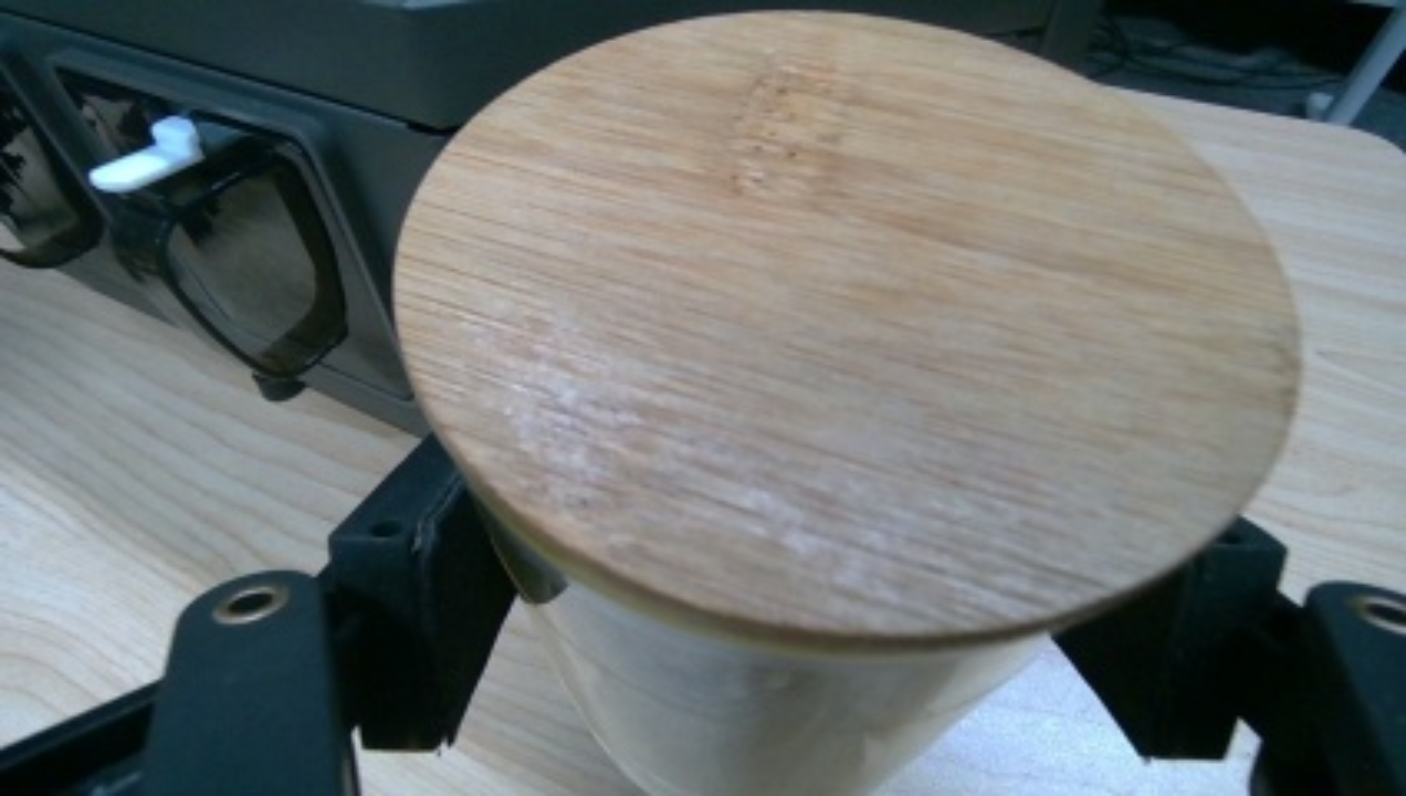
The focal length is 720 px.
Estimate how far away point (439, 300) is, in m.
0.060
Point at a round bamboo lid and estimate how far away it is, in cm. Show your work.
Position in the image: (847, 306)
Edges: (402, 331), (1294, 331)
Size in the image = 1294 - 402 = 892 px
Physical size ~ 7.3 cm
Depth = focal length * physical size / size in the image = 720 * 7.3 / 892 = 5.9 cm
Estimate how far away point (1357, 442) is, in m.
0.235
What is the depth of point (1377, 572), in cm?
20.7
